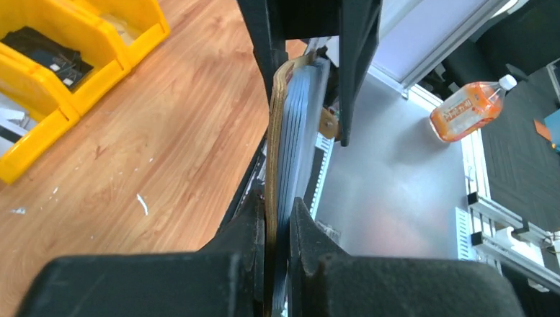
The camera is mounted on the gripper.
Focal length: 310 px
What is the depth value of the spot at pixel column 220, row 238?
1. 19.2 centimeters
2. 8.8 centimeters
2
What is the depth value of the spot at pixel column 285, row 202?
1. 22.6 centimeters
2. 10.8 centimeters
2
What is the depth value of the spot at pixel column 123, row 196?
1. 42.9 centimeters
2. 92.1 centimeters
1
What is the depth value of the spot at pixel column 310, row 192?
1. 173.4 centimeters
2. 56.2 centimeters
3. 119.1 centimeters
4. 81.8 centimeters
2
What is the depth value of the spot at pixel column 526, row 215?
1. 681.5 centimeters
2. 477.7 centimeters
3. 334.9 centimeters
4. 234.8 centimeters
4
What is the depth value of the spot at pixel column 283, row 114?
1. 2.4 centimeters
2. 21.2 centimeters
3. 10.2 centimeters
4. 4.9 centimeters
3
